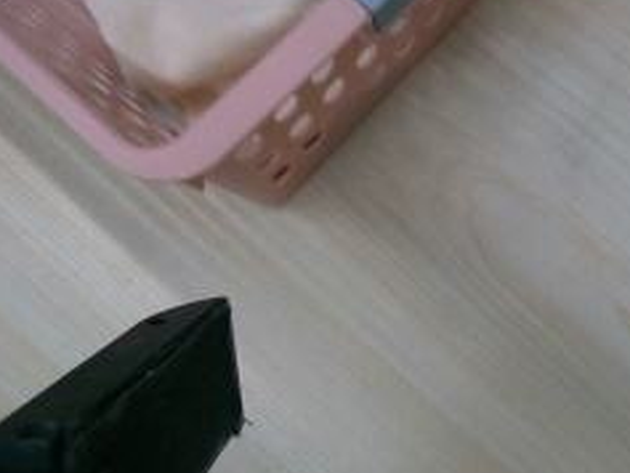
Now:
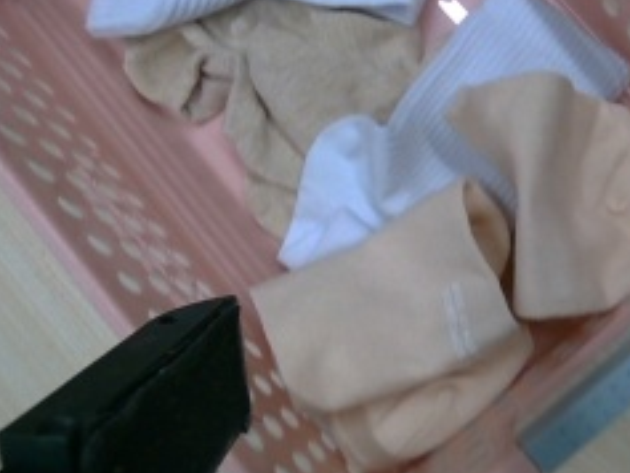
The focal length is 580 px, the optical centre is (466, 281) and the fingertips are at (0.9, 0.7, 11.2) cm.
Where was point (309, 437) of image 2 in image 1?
[154, 108]
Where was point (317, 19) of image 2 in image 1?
out of view
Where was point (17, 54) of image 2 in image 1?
out of view
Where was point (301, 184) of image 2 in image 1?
out of view
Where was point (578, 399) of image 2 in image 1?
out of view
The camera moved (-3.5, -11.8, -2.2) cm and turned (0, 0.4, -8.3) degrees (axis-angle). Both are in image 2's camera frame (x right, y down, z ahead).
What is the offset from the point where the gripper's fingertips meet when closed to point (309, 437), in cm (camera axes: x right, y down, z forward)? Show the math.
Match in image 1: (154, 108)
Lens distortion: small
With the camera's turn undone = (154, 108) rotated by (0, -0.4, 8.3) degrees = (177, 64)
Disparity in y = 64 - 437 = -373 px
Pixels from centre = 64 - 281 = -217 px
Depth = (focal length * move down - pixels from centre * move ahead) / disparity = (580 * (-11.8) - (-217) * (-2.2)) / (-373) = (-6844 - 477.4) / (-373) = -7321.4 / (-373) = 19.6 cm
Right of the camera = (x - centre x) * depth / focal length = (309 - 466) * 19.6 / 580 = -5.3 cm
Down from the camera = (y - centre y) * depth / focal length = (437 - 281) * 19.6 / 580 = 5.3 cm
Offset = (right, down, depth) - fingertips = (-5.3, 5.3, 19.6) - (0.9, 0.7, 11.2) = (-6.2, 4.6, 8.4) cm
If I closed now, would that point be between the fingertips? no
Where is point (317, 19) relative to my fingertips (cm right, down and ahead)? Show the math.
Match in image 1: out of view, so can't triangulate
Estimated depth: about 23.1 cm
Right of the camera = (x - centre x) * depth / focal length = (317 - 466) * 23.1 / 580 = -5.9 cm
Down from the camera = (y - centre y) * depth / focal length = (19 - 281) * 23.1 / 580 = -10.4 cm
Offset = (right, down, depth) - fingertips = (-5.9, -10.4, 23.1) - (0.9, 0.7, 11.2) = (-6.8, -11.1, 11.9) cm
If I closed now, would that point be between the fingertips? no
